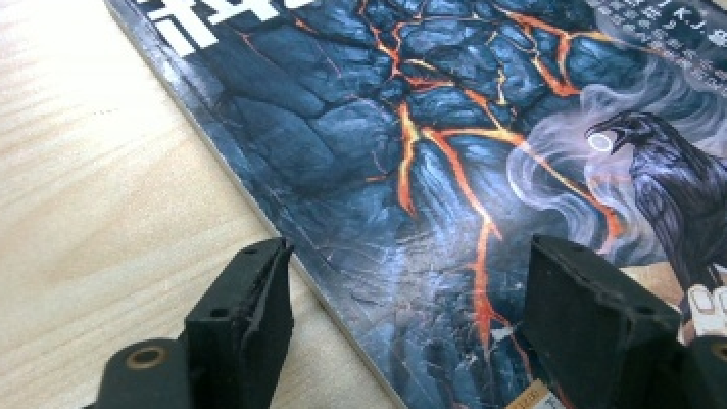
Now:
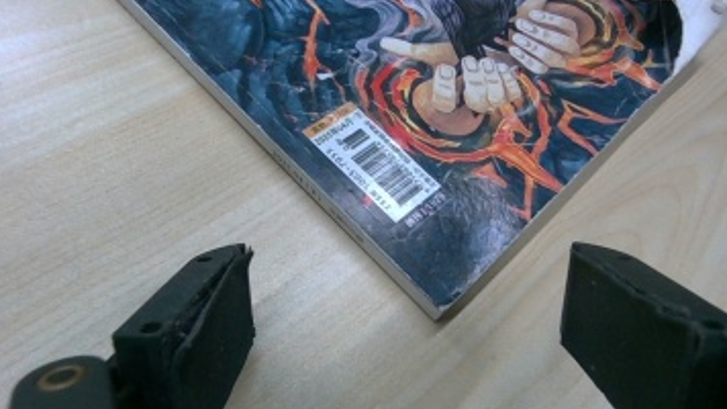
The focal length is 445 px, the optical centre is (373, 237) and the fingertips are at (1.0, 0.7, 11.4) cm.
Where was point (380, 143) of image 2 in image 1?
out of view
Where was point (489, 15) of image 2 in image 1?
[716, 211]
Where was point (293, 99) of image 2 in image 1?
[462, 375]
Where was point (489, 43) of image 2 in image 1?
[723, 261]
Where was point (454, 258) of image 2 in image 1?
out of view
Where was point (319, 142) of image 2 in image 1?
out of view
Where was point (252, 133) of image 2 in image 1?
out of view
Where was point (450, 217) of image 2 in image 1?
out of view
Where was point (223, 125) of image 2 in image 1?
[368, 397]
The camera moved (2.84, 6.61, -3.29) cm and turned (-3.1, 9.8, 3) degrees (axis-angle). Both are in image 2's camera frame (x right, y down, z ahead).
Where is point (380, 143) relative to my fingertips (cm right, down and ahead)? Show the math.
Same point in image 1: out of view, so can't triangulate
Depth by eye ≈ 13.4 cm
Right of the camera = (x − centre x) × depth / focal length = (380 − 373) × 13.4 / 445 = 0.2 cm
Down from the camera = (y − centre y) × depth / focal length = (143 − 237) × 13.4 / 445 = -2.8 cm
From the fingertips = (right, down, depth) − fingertips = (0.2, -2.8, 13.4) − (1.0, 0.7, 11.4) = (-0.8, -3.5, 2.0) cm
Between the fingers? no
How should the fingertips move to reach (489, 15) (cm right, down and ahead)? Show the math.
Same point in image 1: (716, 211)
Lens distortion: small
With the camera's turn undone = (716, 211) rotated by (3.1, -9.8, -3) degrees = (607, 176)
Disparity in y = 176 − 15 = 161 px
Pixels from centre = 176 − 237 = -61 px
Depth = (focal length × move down − pixels from centre × move ahead) / disparity = (445 × 6.61 − (-61) × (-3.29)) / 161 = (2941.45 − 200.69) / 161 = 2740.76 / 161 = 17.0 cm
Right of the camera = (x − centre x) × depth / focal length = (489 − 373) × 17.0 / 445 = 4.4 cm
Down from the camera = (y − centre y) × depth / focal length = (15 − 237) × 17.0 / 445 = -8.5 cm
From the fingertips = (right, down, depth) − fingertips = (4.4, -8.5, 17.0) − (1.0, 0.7, 11.4) = (3.4, -9.2, 5.6) cm
Between the fingers? no
